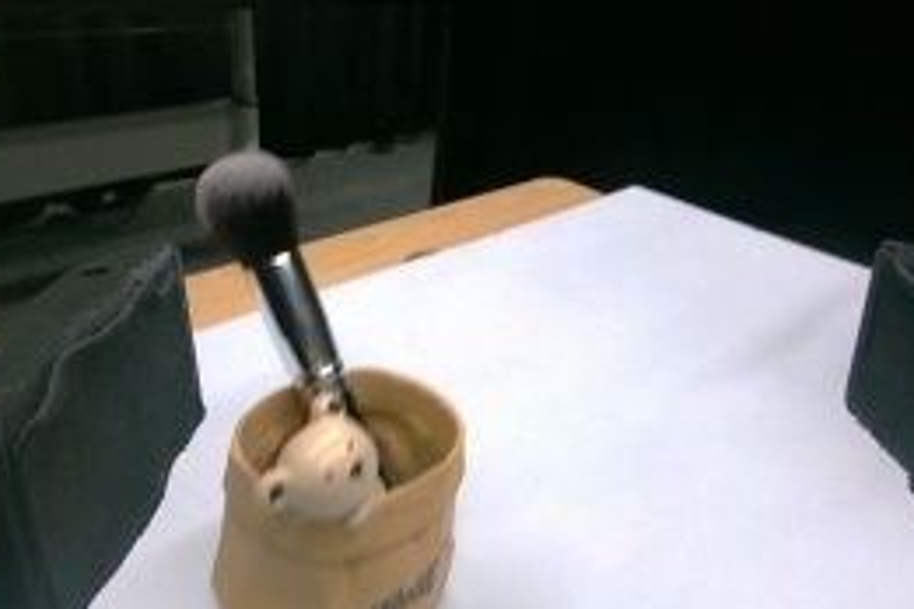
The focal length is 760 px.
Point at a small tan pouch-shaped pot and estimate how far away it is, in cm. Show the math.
Position in the image: (327, 589)
Edge pixels: (226, 515), (448, 546)
Span in the image = sqrt((448 - 226)^2 + (546 - 515)^2) = 224 px
True span: about 7.3 cm
Distance from the camera = focal length * true span / span in the image = 760 * 7.3 / 224 = 24.8 cm
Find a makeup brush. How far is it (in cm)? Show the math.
Position in the image: (243, 187)
Edge pixels: (231, 154), (298, 382)
Span in the image = sqrt((298 - 231)^2 + (382 - 154)^2) = 238 px
True span: about 7.8 cm
Distance from the camera = focal length * true span / span in the image = 760 * 7.8 / 238 = 24.9 cm
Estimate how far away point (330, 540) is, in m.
0.218
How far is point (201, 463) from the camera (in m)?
0.339
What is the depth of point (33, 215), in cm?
202.9
